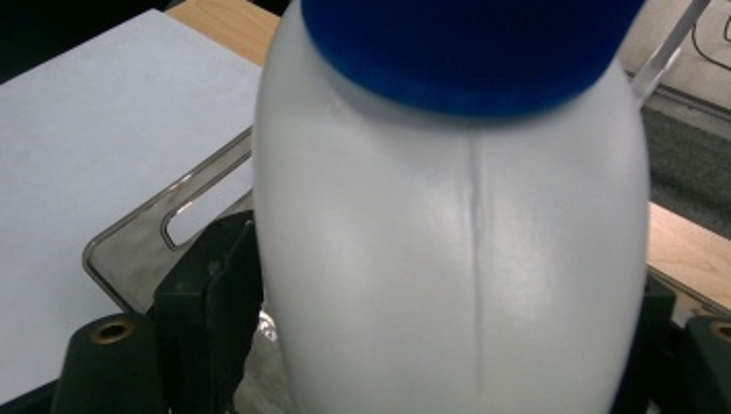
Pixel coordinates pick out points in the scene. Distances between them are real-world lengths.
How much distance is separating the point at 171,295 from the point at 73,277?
0.241 meters

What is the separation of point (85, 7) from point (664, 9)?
5.977ft

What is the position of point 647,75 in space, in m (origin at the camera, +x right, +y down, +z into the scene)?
(0.842, -0.394, 1.368)

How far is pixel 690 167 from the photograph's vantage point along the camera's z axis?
3.946ft

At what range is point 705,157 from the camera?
122.7cm

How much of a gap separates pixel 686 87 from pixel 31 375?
1.705 meters

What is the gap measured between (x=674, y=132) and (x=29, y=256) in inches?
58.66

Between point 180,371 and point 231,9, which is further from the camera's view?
point 231,9

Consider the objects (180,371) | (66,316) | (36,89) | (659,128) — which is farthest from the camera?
(659,128)

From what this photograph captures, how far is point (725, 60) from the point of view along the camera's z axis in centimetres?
148.7

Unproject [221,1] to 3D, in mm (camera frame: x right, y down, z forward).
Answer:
(-153, -219, 473)

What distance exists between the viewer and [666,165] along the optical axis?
1205 millimetres

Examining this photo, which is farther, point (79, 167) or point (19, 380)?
point (79, 167)

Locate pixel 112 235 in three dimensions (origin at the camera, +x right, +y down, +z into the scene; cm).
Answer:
(-11.0, 1.3, 19.0)

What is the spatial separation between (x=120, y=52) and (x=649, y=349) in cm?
43.7

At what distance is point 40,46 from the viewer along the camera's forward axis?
1105 mm

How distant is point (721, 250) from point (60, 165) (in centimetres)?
46.6

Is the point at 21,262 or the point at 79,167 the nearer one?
the point at 21,262

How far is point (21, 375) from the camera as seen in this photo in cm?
22.4

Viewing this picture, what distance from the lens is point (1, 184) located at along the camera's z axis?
0.297m

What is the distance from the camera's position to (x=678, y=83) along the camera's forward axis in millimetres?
1408

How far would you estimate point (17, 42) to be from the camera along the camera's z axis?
1.052 metres

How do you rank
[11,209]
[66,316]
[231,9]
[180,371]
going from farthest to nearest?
[231,9] > [11,209] > [66,316] > [180,371]
